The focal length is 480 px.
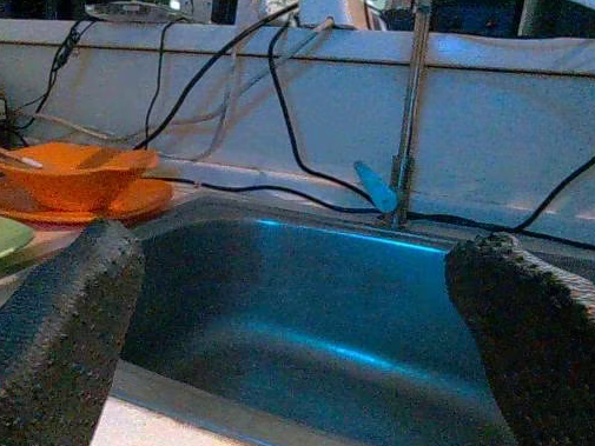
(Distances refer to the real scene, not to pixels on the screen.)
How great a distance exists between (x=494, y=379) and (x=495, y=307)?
1.4 centimetres

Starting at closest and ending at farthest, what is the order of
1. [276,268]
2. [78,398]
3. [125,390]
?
[78,398] < [125,390] < [276,268]

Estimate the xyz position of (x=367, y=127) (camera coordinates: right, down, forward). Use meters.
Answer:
(0.087, -0.122, 0.604)

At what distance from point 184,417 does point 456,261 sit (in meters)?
0.172

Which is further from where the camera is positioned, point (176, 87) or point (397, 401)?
point (176, 87)

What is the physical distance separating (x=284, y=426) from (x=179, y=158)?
1.821 ft

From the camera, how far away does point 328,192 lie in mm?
639

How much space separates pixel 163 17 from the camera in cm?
63.3

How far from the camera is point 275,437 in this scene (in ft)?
0.713

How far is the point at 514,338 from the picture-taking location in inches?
3.30

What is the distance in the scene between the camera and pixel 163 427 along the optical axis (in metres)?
0.215

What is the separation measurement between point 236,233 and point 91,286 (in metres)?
0.509

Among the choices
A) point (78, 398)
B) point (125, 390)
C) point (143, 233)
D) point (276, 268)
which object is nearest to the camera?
point (78, 398)

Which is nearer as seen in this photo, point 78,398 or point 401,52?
point 78,398

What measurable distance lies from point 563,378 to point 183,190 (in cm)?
62.3

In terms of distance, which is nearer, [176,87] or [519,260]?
[519,260]

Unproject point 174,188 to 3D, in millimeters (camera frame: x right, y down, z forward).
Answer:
(-175, -48, 657)

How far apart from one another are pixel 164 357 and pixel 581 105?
1.747ft

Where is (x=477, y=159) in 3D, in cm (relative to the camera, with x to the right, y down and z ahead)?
(21.5, -7.7, 57.9)

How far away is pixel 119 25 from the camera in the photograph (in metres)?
0.668

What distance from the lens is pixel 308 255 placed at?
22.79 inches

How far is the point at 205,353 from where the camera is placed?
56.5cm

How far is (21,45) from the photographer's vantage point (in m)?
0.760
